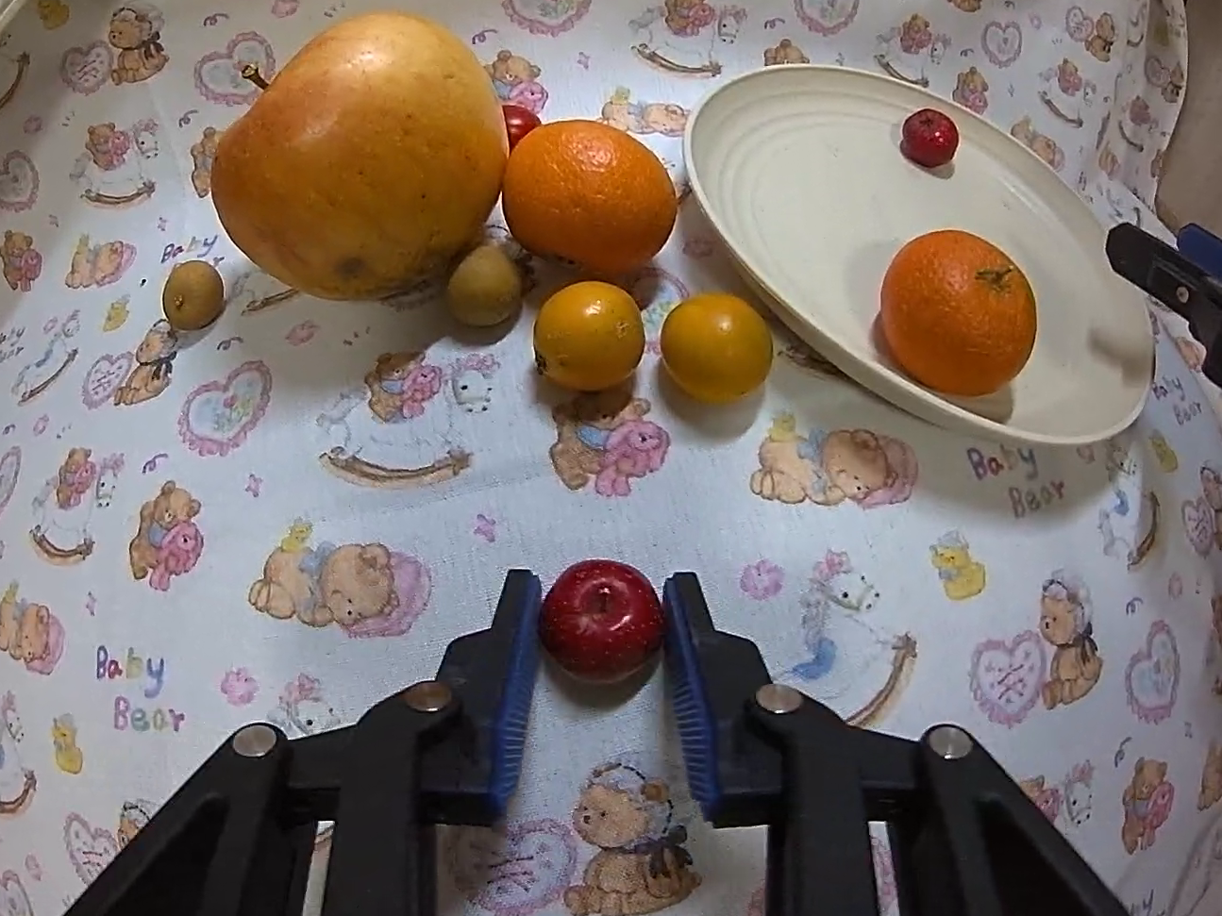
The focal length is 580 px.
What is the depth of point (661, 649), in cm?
12.3
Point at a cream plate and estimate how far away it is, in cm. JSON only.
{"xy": [786, 186], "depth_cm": 19.3}
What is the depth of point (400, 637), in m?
0.125
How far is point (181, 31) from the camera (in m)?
0.140
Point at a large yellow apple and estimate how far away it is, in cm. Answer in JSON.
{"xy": [358, 157], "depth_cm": 11.2}
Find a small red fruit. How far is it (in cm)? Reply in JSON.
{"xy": [599, 619], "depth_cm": 10.8}
